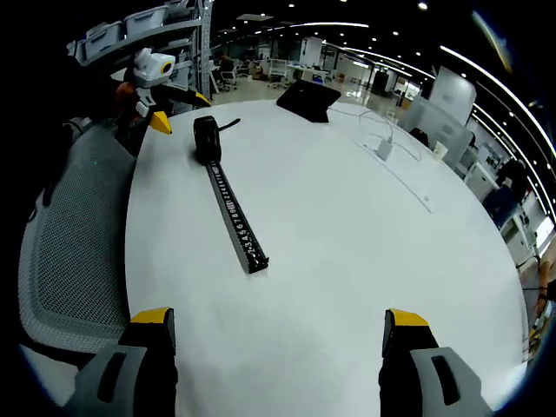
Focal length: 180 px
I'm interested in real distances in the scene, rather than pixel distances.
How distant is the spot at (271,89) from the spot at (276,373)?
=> 4.190 metres
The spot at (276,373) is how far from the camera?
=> Its depth is about 0.140 metres.
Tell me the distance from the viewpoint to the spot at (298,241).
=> 0.239 metres from the camera.
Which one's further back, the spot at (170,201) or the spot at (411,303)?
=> I think the spot at (170,201).
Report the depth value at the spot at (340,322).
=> 0.178 metres.
